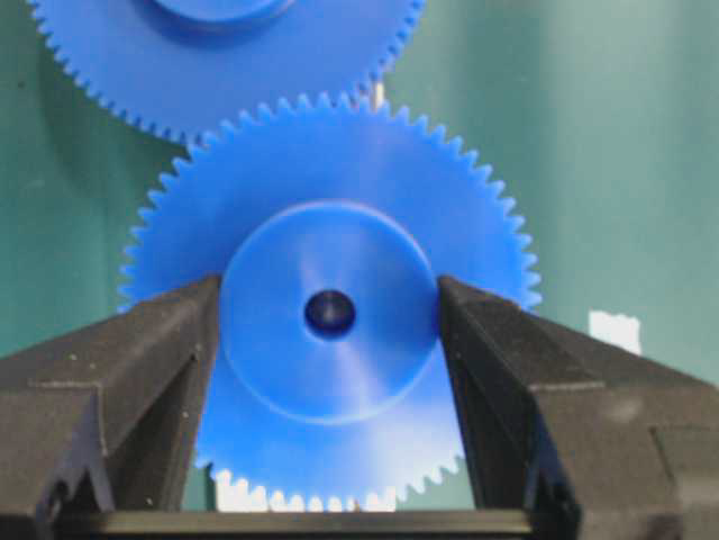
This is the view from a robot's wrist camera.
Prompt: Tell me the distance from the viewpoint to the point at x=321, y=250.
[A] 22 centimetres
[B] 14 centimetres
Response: B

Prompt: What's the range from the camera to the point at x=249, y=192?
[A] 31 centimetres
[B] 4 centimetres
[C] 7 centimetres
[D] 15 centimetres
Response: D

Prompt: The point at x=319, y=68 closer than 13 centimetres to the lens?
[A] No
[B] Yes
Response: A

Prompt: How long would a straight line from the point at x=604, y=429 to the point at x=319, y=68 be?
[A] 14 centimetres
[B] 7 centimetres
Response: A

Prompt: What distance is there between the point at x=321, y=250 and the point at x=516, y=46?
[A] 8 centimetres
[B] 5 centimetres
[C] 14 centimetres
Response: C

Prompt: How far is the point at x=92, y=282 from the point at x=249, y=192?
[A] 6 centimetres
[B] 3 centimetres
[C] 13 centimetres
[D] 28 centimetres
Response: C

